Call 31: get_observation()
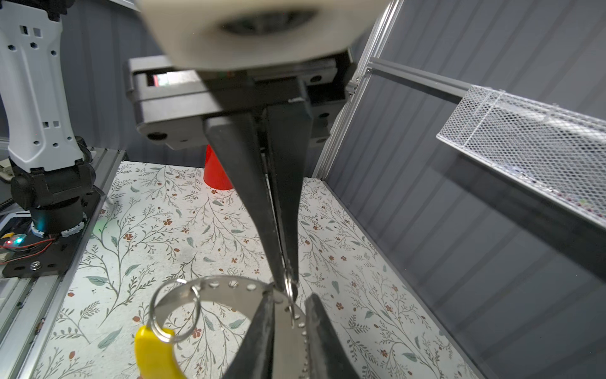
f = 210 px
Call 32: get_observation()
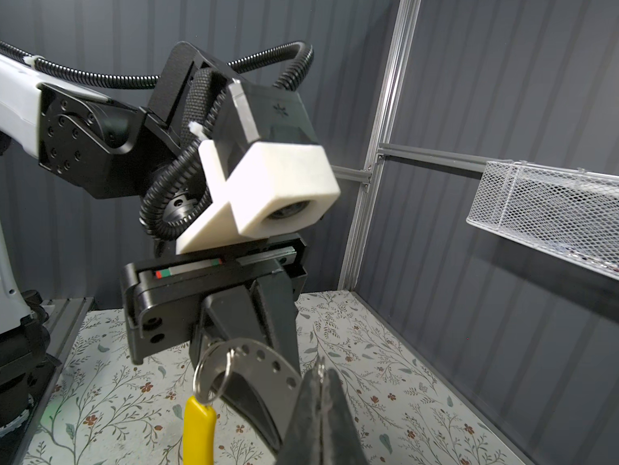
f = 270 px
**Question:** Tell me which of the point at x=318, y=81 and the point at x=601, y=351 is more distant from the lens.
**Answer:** The point at x=318, y=81.

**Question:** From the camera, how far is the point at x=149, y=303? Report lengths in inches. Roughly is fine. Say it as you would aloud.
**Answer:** Five inches.

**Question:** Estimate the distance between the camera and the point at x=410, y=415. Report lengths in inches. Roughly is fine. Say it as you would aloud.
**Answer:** Twenty inches.

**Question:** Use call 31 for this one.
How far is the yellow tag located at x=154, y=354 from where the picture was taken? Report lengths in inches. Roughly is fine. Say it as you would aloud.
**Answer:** Four inches.

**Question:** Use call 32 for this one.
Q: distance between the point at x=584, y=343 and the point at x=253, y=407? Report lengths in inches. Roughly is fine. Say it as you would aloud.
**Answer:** Twenty-two inches.

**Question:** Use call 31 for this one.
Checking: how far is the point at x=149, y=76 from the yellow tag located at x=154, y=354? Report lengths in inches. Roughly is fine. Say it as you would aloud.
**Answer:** Five inches.

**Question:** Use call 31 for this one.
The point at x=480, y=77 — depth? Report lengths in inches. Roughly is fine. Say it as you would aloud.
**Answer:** Twenty inches.

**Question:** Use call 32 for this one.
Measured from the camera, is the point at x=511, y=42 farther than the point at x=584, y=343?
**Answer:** Yep.

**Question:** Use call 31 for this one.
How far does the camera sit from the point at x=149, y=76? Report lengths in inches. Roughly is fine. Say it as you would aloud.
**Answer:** Three inches.

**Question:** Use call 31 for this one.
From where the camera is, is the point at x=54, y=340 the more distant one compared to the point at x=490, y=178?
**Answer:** Nope.

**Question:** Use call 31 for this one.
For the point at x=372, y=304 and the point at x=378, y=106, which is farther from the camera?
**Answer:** The point at x=378, y=106.

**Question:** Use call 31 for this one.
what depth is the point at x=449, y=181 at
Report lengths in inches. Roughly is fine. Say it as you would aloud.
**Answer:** Twenty-one inches.

